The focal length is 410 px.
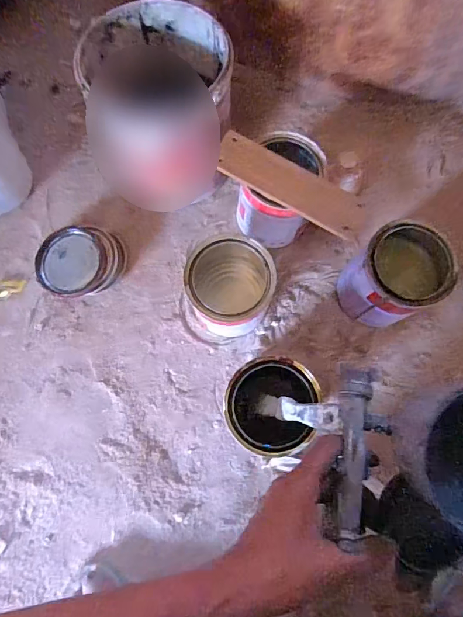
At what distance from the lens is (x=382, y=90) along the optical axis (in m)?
0.620

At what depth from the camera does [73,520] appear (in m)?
0.548

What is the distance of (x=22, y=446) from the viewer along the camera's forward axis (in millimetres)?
577

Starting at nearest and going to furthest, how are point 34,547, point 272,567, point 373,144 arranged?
1. point 272,567
2. point 34,547
3. point 373,144

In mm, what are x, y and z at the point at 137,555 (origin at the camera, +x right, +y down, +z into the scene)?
(-125, 328, 543)

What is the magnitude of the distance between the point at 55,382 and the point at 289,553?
0.426m

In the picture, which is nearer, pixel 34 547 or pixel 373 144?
pixel 34 547

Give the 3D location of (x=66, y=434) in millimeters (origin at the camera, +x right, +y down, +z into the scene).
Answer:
(-233, 178, 576)

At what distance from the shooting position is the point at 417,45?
0.533 metres

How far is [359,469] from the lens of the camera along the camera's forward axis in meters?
0.303

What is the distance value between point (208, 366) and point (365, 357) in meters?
0.228

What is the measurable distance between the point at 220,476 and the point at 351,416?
0.303 m

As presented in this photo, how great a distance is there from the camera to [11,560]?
0.539 metres

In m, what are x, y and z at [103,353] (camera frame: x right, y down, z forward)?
(-0.190, 0.066, 0.605)

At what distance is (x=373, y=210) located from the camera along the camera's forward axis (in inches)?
24.70

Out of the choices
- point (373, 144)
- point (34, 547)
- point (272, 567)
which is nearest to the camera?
point (272, 567)

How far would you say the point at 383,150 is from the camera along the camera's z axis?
0.630m

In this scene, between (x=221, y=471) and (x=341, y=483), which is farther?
(x=221, y=471)

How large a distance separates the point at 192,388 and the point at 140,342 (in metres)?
0.104

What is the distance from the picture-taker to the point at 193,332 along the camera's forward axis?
60.6 cm

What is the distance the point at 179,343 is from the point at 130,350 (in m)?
0.075

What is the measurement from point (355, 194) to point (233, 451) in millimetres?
416

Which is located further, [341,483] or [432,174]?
[432,174]
